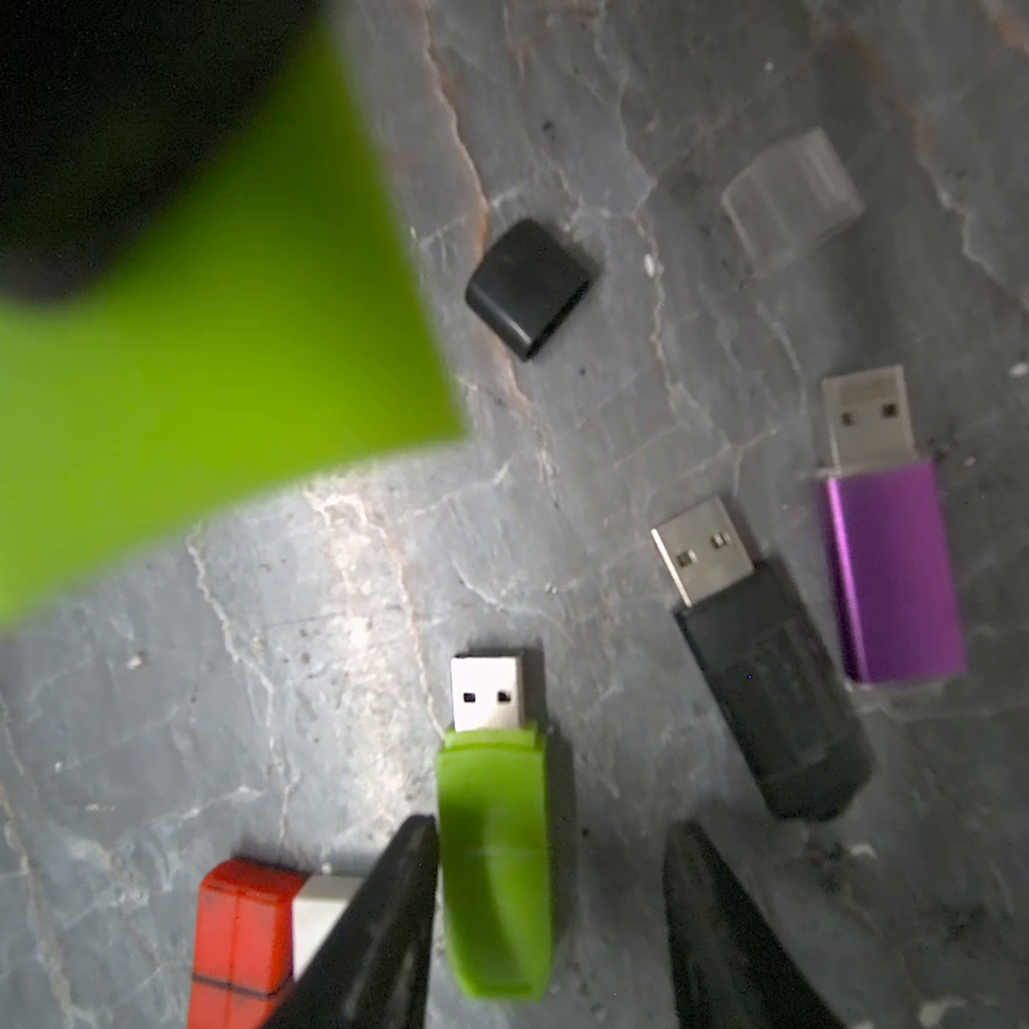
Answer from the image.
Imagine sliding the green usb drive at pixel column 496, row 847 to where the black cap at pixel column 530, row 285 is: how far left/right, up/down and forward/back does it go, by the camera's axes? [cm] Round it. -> Right by 1 centimetre, then up by 8 centimetres, then back by 0 centimetres.
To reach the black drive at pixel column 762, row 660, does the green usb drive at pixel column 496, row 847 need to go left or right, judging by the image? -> Right.
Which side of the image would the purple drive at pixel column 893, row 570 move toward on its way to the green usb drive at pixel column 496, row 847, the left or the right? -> Left.
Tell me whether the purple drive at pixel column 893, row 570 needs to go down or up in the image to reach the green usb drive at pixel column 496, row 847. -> Down.
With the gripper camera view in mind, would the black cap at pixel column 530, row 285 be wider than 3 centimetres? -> No.
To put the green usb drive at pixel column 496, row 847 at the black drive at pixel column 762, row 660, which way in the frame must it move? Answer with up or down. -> Up.
